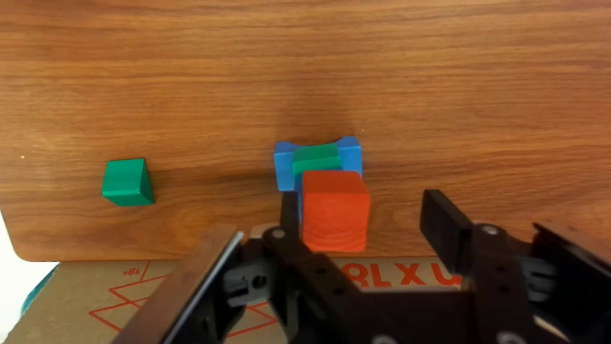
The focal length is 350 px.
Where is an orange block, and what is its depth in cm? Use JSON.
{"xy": [336, 202], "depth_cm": 15.6}
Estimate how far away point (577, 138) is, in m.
0.263
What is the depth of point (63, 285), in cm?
29.3
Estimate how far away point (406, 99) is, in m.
0.256
